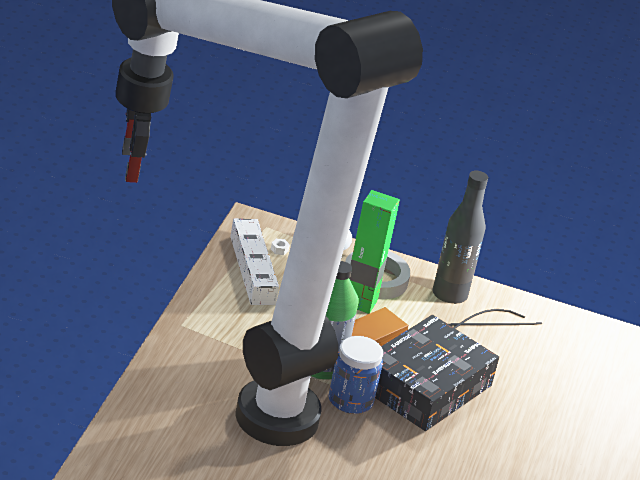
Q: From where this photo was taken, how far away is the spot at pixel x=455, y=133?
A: ~5.23 m.
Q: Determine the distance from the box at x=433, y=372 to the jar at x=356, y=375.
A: ~0.13 m.
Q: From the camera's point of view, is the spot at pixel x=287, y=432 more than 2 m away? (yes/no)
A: Yes.
